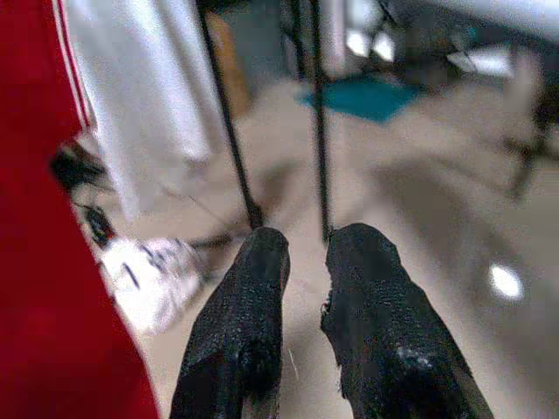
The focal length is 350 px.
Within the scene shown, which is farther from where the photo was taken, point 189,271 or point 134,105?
point 189,271

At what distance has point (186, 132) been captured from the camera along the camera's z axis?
72.1cm

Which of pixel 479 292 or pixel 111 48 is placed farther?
pixel 479 292

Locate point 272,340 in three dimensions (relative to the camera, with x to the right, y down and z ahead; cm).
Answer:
(-0.1, 2.4, 6.1)

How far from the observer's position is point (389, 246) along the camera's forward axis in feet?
0.290

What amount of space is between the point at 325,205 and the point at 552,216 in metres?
0.648

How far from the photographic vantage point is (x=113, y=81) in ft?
1.998

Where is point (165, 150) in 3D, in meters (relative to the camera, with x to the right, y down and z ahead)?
(-0.235, -0.111, 0.721)

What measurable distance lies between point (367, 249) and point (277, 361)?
36 mm

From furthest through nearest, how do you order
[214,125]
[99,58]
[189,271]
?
[189,271]
[214,125]
[99,58]

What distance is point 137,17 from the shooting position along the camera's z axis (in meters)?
0.613

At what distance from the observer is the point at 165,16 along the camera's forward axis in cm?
64.1

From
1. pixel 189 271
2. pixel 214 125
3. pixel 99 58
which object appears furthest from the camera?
pixel 189 271

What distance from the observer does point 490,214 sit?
101.7 cm

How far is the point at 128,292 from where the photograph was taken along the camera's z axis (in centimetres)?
94.4

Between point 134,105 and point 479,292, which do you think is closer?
point 134,105

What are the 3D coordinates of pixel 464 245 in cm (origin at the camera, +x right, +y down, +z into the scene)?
(50.8, 11.5, 95.1)

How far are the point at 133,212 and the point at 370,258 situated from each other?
66.9 cm

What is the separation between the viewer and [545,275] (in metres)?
0.855

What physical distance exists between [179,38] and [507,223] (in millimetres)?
970

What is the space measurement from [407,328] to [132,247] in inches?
43.32

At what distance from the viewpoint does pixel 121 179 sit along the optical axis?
64.7 centimetres
